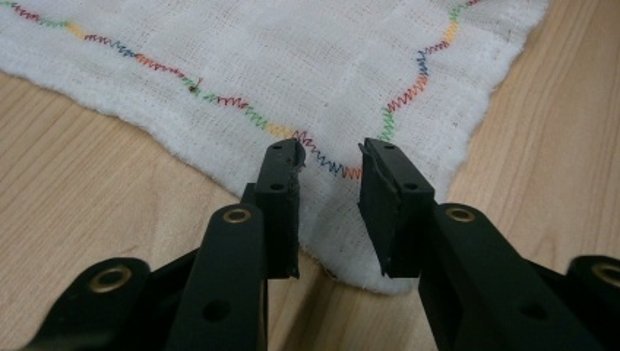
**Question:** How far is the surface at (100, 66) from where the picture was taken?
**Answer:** Maybe 0.133 metres.

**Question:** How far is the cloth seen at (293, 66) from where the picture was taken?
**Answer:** Maybe 0.135 metres.

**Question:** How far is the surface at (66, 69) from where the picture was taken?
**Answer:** Maybe 0.132 metres.

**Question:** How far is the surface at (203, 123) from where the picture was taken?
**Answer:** Maybe 0.124 metres.

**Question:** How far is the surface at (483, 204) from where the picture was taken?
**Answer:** Maybe 0.114 metres.

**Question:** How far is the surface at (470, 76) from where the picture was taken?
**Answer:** Maybe 0.135 metres.

